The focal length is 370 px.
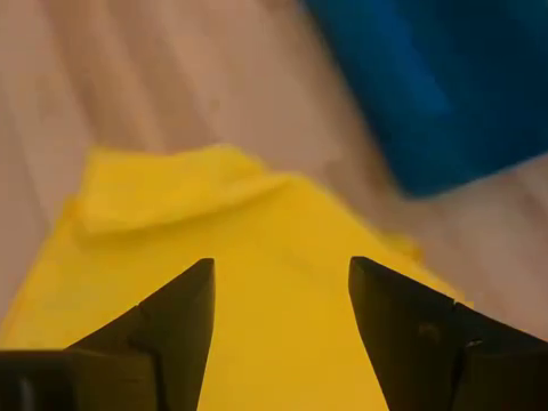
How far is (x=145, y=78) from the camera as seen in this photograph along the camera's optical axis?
0.880 feet

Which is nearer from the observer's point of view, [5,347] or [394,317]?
[394,317]

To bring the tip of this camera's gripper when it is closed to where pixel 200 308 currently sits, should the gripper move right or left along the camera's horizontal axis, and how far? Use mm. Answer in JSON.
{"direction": "left", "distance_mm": 19}

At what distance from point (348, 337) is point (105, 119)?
0.223m

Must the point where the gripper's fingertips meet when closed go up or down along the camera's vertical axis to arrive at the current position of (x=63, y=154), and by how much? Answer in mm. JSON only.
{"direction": "up", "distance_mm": 53}

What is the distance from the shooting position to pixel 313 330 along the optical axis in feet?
0.793

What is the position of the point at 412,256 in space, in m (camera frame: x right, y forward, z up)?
(0.100, 0.276, -0.037)

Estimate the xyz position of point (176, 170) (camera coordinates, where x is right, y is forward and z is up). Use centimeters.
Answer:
(-6.7, 24.9, 2.4)

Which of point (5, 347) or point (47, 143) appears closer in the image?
point (5, 347)

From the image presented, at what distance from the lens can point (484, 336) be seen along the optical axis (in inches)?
2.48

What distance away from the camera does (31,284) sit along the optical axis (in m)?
0.209

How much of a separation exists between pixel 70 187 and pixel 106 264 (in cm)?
5.7

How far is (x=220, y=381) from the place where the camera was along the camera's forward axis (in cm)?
21.9

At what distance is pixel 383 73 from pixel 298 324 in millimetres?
196

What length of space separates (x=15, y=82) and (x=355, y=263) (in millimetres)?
267

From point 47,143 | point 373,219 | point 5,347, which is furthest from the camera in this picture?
point 373,219

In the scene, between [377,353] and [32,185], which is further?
[32,185]

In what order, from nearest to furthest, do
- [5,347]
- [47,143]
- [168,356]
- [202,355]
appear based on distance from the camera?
[168,356] < [202,355] < [5,347] < [47,143]

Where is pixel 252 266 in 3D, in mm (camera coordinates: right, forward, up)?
(-14, 244, -40)

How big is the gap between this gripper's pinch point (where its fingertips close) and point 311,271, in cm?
14.7

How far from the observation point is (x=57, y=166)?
0.234m

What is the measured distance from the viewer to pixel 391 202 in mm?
286

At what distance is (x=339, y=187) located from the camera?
278mm

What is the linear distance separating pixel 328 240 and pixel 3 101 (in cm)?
24.3

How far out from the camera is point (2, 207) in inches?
8.59

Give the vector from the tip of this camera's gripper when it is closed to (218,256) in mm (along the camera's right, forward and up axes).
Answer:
(-39, 131, -14)

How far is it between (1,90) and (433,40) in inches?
13.99
